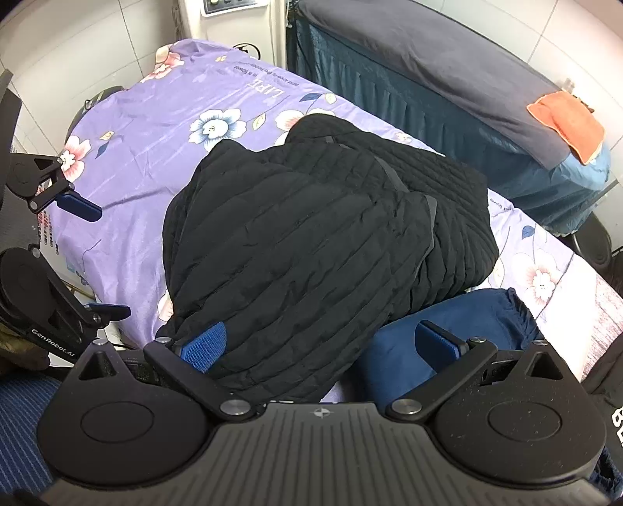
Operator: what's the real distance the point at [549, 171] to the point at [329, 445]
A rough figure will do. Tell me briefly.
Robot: About 1008 mm, straight-line.
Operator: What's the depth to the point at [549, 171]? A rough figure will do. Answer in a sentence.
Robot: The point at [549, 171] sits about 682 mm away.
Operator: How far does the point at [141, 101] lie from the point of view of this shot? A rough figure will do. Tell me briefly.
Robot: Close to 644 mm.
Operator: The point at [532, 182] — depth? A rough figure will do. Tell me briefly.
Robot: 759 mm, roughly.
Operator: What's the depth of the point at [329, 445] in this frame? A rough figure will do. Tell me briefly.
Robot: 46 mm from the camera.
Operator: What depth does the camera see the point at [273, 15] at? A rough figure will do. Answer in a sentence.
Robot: It's about 735 mm away.
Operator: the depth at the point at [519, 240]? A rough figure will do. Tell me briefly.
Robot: Maybe 512 mm.
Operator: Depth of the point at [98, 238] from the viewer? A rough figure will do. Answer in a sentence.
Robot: I'd say 445 mm.
